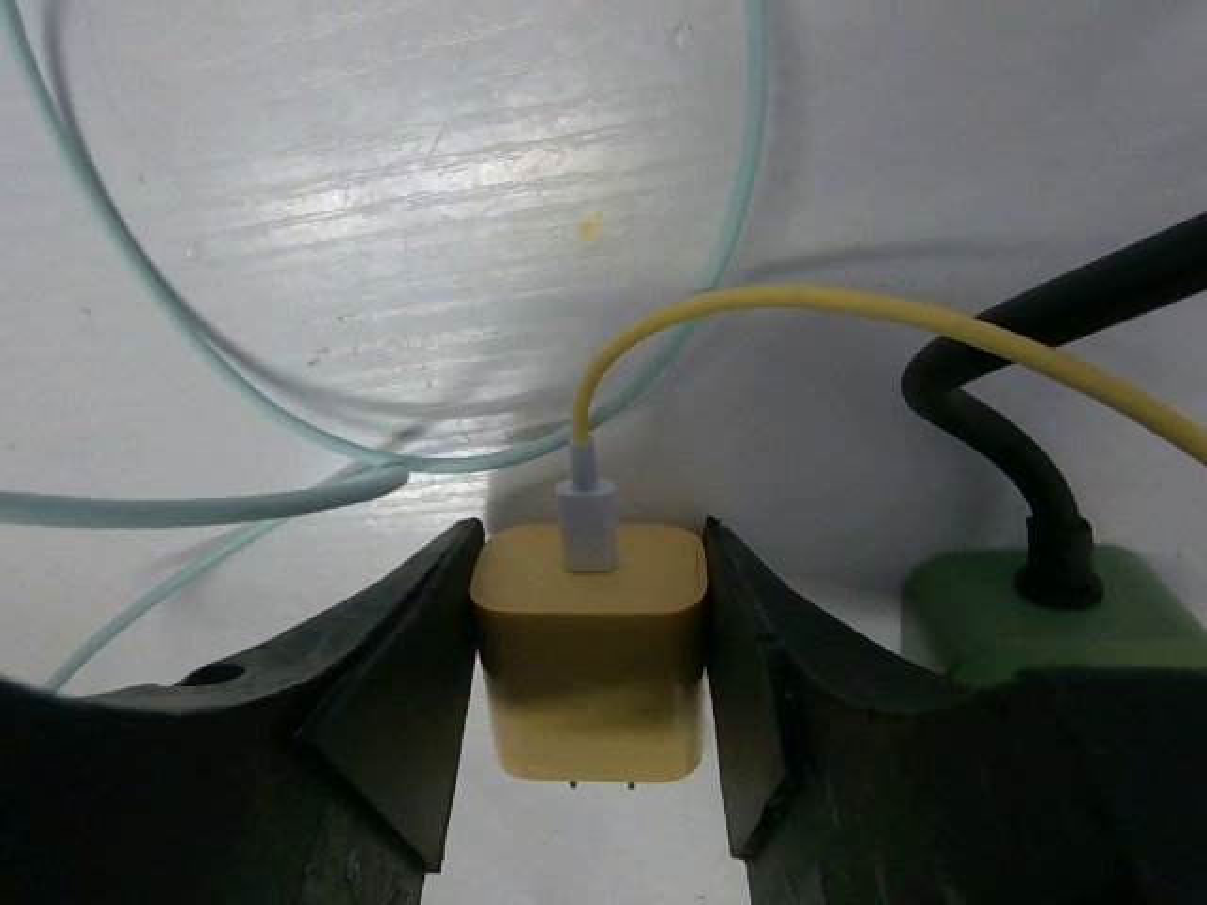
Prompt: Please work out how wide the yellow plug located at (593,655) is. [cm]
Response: 3.8 cm or so.

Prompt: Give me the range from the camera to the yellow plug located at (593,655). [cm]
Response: Around 12.6 cm.

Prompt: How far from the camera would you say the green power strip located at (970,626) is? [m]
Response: 0.124 m or so.

